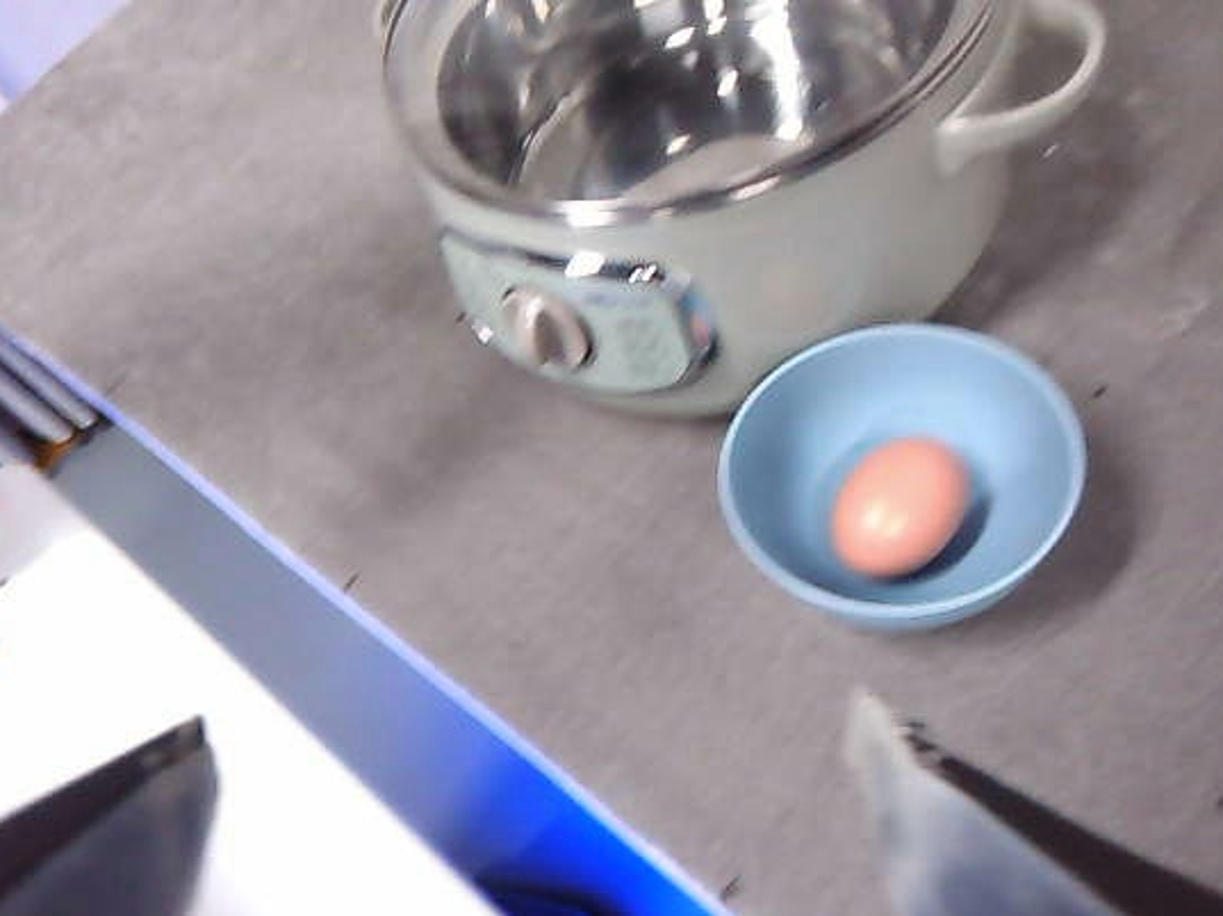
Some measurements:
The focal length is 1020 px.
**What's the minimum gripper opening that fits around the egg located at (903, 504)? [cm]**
4.3 centimeters

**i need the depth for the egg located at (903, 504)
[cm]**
37.0 centimeters

